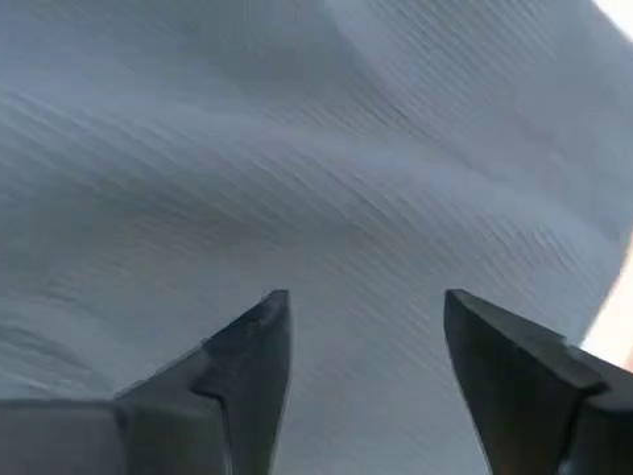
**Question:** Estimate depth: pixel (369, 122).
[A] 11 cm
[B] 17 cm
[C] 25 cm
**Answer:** B

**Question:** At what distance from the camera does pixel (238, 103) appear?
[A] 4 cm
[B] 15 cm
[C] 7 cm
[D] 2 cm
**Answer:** B

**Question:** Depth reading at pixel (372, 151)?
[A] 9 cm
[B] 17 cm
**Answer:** B

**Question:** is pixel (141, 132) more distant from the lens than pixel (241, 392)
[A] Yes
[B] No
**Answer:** A

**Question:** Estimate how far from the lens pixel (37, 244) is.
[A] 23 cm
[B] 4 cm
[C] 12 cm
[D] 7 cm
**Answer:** C

